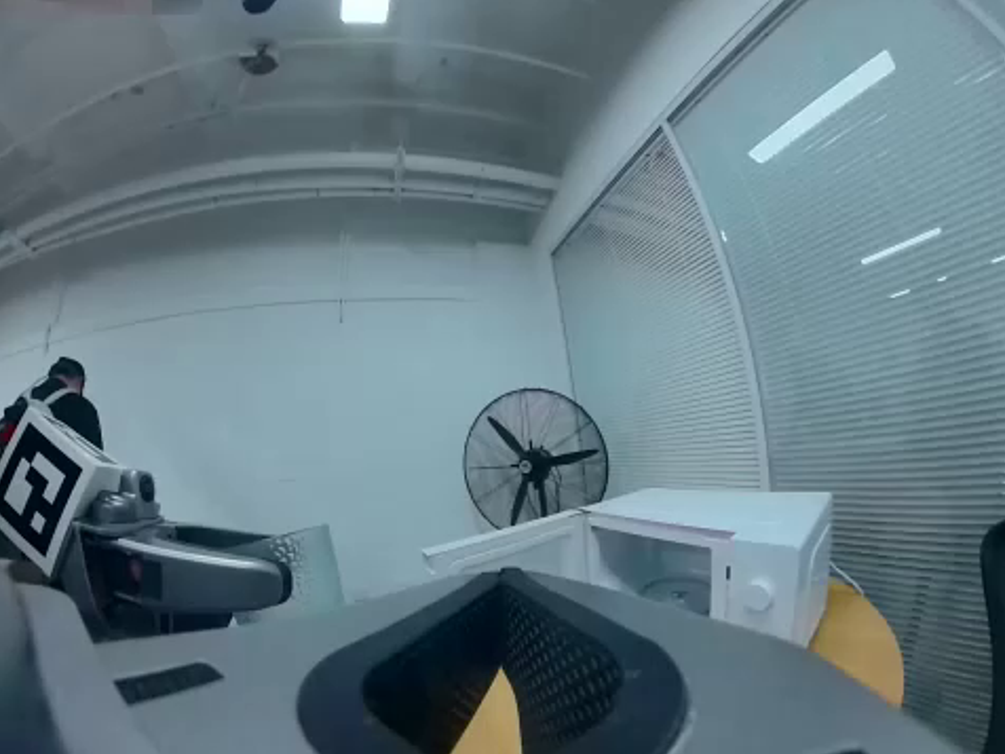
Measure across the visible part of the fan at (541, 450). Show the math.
True size: about 70.7 cm
Opposite edges: (465, 471), (600, 435)
Size in the image = sqrt((600 - 465)^2 + (471 - 435)^2) = 140 px
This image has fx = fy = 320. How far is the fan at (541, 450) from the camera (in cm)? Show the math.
Depth = focal length * true size / size in the image = 320 * 70.7 / 140 = 161.6 cm
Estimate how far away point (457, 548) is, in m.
0.496
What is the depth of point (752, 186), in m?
0.719
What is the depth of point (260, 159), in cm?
115.5
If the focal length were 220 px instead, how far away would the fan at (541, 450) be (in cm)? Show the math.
Depth = focal length * true size / size in the image = 220 * 70.7 / 140 = 111.1 cm
